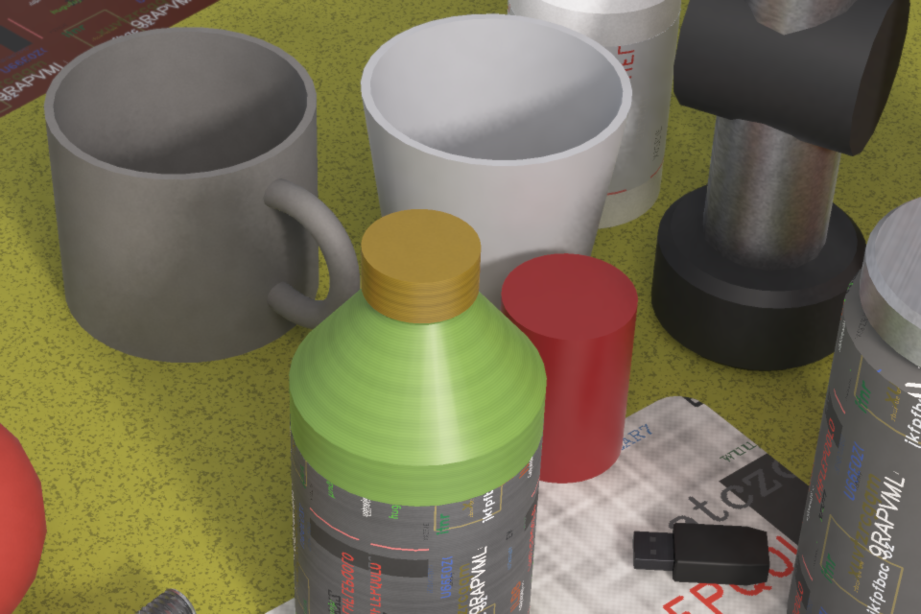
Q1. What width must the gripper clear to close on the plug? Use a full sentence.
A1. Measured across, the plug comes to 18 mm.

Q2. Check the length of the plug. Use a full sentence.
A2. The overall length of the plug works out to 40 mm.

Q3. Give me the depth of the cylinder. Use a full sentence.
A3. Seen from the camera, the cylinder lies at a depth of 644 mm.

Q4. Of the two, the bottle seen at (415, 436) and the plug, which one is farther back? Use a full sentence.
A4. For the bottle seen at (415, 436) versus the plug, the deeper object is the plug.

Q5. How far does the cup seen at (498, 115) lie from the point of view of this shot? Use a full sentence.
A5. From the look of it, the cup seen at (498, 115) is 734 mm from the camera.

